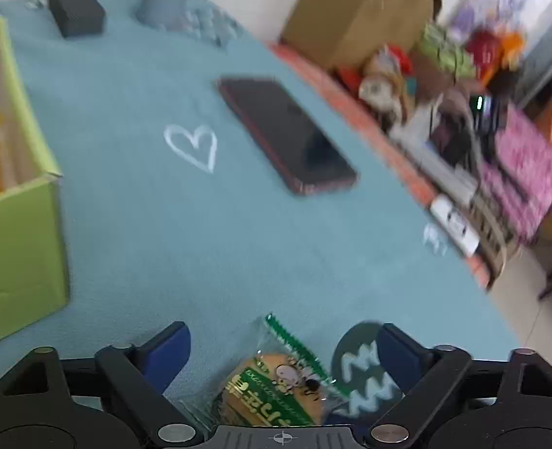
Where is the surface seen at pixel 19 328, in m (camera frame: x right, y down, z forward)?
(-0.127, 0.049, 0.140)

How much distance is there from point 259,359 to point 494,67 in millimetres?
1658

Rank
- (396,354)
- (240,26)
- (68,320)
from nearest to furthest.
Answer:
1. (396,354)
2. (68,320)
3. (240,26)

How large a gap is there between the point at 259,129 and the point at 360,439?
28.3 cm

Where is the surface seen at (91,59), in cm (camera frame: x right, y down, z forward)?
(-18.3, -16.5, 30.1)

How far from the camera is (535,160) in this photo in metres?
1.180

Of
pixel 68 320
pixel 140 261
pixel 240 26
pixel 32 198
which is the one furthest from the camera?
pixel 240 26

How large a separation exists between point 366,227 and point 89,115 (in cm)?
24.6

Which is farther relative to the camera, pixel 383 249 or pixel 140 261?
pixel 383 249

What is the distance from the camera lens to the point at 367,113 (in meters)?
0.640

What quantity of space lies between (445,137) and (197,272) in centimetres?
56.7

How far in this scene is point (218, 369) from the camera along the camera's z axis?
178mm

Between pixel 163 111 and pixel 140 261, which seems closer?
pixel 140 261

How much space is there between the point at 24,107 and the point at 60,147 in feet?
0.401

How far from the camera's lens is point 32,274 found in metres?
0.122

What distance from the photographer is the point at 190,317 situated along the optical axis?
19.1 centimetres

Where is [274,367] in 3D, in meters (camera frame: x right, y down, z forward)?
(-0.001, 0.071, 0.170)

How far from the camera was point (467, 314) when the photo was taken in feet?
0.940

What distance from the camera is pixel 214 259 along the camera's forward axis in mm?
220

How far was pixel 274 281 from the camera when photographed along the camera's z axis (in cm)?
22.8

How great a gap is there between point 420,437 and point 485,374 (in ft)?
0.115

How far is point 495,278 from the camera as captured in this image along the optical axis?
0.510 m

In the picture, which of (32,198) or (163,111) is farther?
(163,111)
